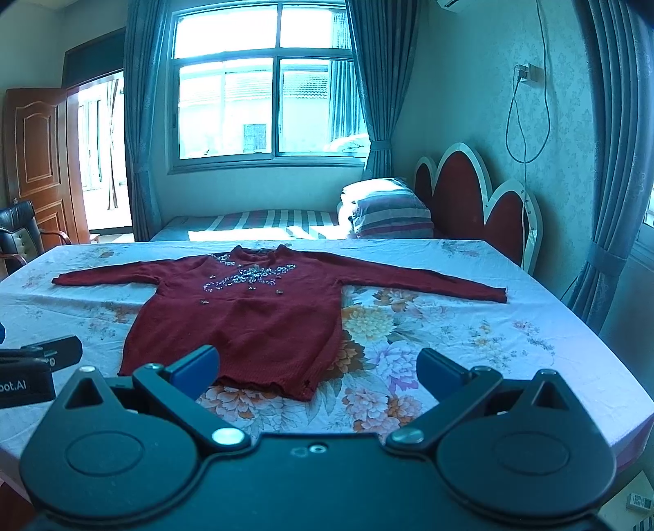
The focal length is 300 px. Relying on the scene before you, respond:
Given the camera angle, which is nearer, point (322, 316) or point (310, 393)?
point (310, 393)

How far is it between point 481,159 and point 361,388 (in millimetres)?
1531

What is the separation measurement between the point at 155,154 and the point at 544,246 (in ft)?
8.90

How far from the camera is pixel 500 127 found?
123.1cm

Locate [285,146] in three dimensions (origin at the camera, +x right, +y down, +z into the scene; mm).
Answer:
(-278, -1085, 2354)

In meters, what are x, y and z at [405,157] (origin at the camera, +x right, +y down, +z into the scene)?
(0.694, -0.971, 2.249)

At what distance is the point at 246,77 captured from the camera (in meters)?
2.06

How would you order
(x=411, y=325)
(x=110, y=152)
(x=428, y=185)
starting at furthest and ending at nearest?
(x=110, y=152) > (x=428, y=185) > (x=411, y=325)

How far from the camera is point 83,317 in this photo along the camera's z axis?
1.805 feet

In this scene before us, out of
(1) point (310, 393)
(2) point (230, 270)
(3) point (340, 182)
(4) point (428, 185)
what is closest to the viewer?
(1) point (310, 393)

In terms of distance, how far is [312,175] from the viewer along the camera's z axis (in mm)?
2341

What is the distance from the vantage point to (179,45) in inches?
72.09

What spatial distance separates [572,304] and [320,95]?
2284 millimetres

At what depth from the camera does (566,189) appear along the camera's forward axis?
0.87m

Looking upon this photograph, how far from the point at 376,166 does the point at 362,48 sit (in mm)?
983

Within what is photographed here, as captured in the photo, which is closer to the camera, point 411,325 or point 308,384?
point 308,384

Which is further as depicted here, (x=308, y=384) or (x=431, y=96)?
(x=431, y=96)

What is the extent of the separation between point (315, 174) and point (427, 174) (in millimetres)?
878

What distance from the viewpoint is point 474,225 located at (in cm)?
152.9

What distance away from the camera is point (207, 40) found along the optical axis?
1846mm

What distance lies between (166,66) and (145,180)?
3.295 ft

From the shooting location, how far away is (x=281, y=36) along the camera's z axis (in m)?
1.89

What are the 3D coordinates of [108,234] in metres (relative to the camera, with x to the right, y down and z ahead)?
(-2.559, -0.524, 3.045)
